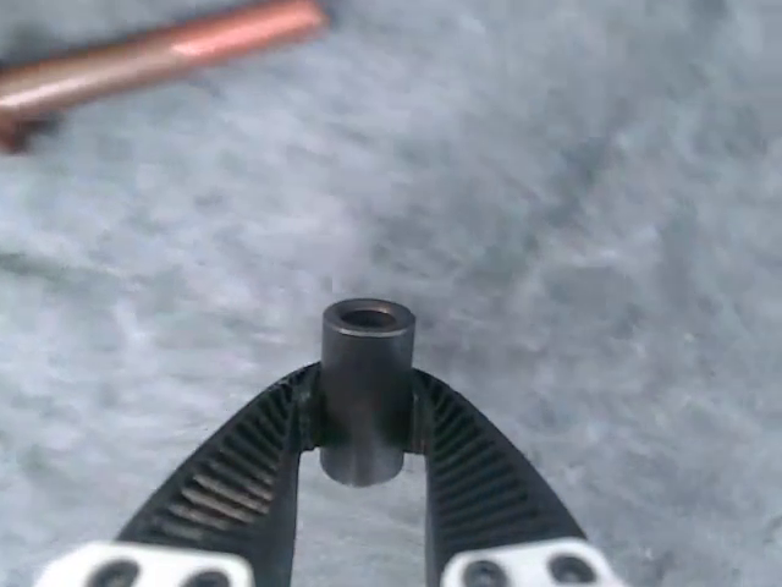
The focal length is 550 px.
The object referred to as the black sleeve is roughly thirty-nine millimetres long.
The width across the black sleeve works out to nineteen millimetres.
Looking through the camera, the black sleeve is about one hundred six millimetres away.
